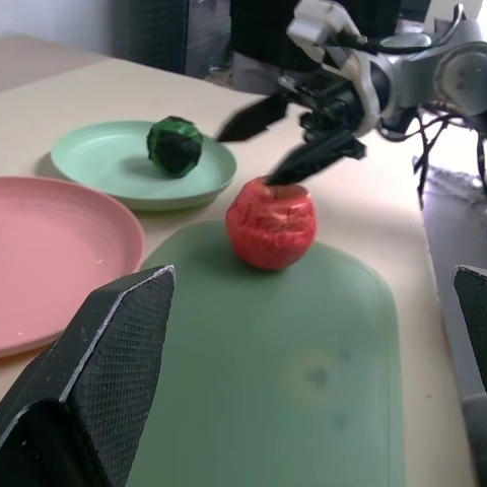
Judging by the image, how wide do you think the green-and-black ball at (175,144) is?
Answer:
Around 0.059 m
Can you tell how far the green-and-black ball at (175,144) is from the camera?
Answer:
Around 0.411 m
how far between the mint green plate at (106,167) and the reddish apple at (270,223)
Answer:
Around 0.223 m
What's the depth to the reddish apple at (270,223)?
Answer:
Around 0.304 m
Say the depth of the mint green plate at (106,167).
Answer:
Around 0.423 m
